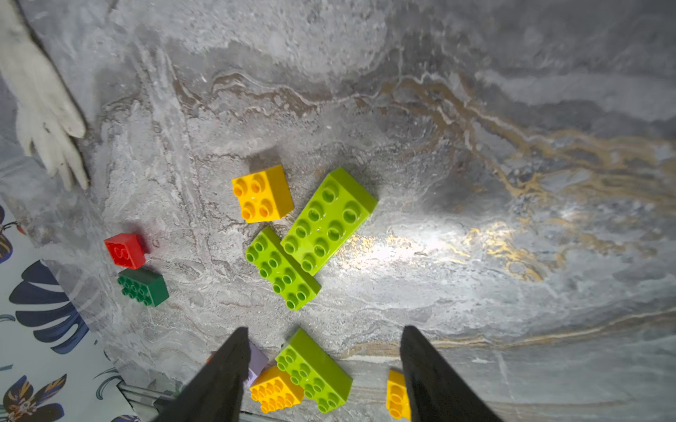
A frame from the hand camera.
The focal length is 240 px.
Give me the in-plane correction for aiming the gripper at the yellow square seen at (262,193). (in m)
Answer: left 0.045 m, then up 0.024 m
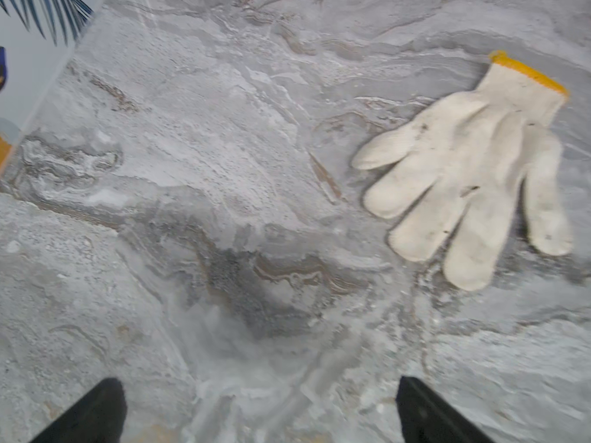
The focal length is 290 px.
Give me the in-plane correction for aiming the gripper at the white knitted glove seen at (469,173). (in m)
Answer: right 0.167 m, then up 0.022 m
